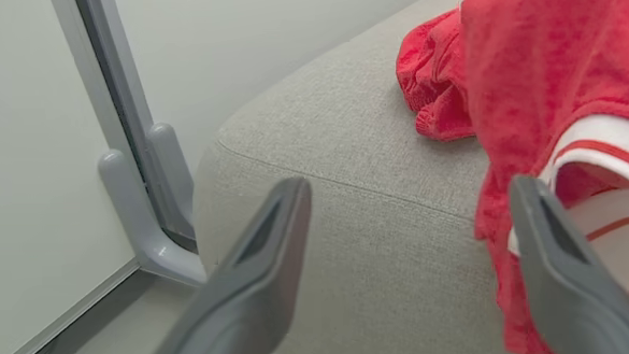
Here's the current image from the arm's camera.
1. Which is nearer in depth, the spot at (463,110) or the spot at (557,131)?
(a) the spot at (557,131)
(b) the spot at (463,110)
(a) the spot at (557,131)
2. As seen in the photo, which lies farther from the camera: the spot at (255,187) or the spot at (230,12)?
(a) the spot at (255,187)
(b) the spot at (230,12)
(b) the spot at (230,12)
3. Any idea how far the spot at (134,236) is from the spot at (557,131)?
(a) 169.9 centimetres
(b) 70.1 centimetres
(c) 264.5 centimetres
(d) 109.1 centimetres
(b) 70.1 centimetres
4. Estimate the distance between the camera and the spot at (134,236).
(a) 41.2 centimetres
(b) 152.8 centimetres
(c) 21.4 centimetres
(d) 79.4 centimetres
(d) 79.4 centimetres
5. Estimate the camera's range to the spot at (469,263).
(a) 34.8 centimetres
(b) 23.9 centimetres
(a) 34.8 centimetres
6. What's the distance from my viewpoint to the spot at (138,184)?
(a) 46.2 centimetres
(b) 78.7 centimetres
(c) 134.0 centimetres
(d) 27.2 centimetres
(b) 78.7 centimetres
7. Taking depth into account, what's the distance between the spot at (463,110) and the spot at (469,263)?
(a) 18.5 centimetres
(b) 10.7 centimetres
(b) 10.7 centimetres
